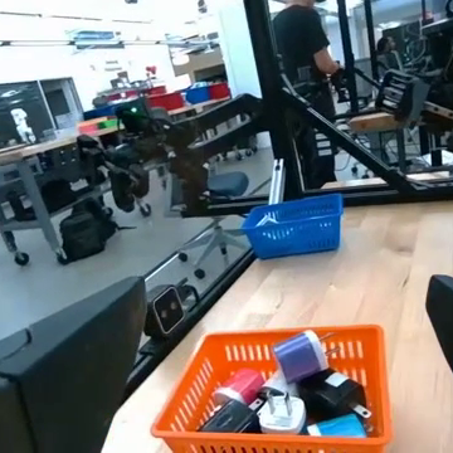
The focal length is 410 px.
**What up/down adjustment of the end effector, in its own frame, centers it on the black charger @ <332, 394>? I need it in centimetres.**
15.7 cm down.

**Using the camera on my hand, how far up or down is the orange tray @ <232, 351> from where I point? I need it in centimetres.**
16.7 cm down.

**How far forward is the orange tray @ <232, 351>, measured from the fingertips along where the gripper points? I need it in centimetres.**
19.0 cm.

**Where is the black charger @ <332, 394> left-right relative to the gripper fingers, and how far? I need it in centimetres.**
4.4 cm right.

